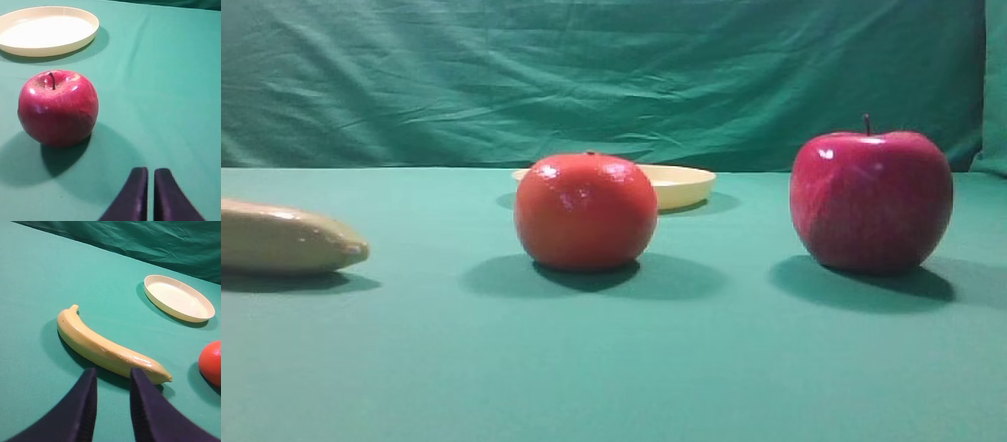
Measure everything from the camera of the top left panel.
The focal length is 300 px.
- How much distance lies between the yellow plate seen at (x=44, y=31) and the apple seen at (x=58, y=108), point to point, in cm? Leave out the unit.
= 31.8
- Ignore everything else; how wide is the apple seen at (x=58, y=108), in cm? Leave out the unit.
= 7.6
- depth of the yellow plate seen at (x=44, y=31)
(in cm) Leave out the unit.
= 54.0
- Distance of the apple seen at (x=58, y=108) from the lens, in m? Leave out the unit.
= 0.273
